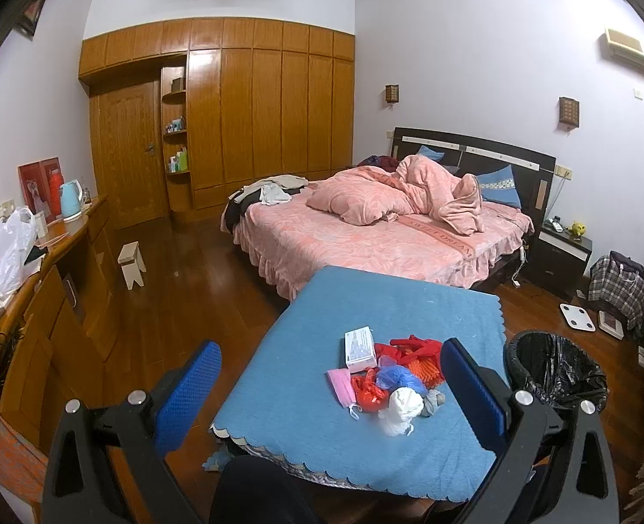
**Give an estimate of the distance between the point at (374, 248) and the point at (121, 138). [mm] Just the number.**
3487

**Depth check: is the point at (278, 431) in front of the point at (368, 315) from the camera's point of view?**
yes

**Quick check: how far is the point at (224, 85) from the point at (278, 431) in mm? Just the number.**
3296

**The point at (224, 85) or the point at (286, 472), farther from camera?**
point at (224, 85)

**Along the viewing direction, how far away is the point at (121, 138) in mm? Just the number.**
2462

